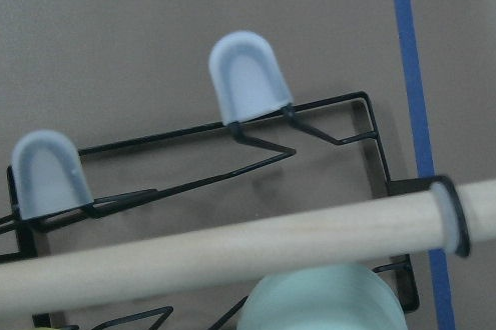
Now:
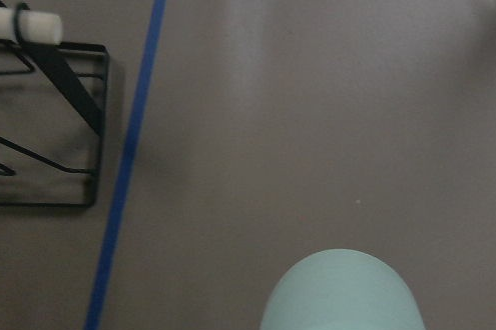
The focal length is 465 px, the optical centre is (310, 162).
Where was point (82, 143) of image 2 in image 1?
hidden
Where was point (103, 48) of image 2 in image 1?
[362, 94]
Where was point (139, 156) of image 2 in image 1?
hidden
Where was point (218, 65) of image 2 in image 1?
out of view
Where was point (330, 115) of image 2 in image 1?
out of view
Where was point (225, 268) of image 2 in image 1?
out of view
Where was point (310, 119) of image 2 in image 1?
out of view
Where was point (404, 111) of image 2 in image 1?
out of view
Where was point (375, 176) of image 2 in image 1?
out of view
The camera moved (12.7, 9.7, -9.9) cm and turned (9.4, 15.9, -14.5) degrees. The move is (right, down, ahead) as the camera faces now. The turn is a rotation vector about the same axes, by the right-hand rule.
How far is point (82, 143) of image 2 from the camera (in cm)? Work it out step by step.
Same point in image 1: hidden, so can't triangulate
Depth by eye ~ 37.2 cm
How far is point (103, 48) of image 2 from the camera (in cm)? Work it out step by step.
Same point in image 1: (362, 94)
Lens distortion: small
With the camera's turn undone = (362, 94) rotated by (-9.4, -15.9, 14.5) degrees = (239, 169)
Disparity in x = 239 - 103 = 136 px
Pixels from centre = 239 - 310 = -71 px
Depth = (focal length * move right - pixels from centre * move ahead) / disparity = (465 * 12.7 - (-71) * (-9.9)) / 136 = (5905.5 - 702.9) / 136 = 5202.6 / 136 = 38.3 cm
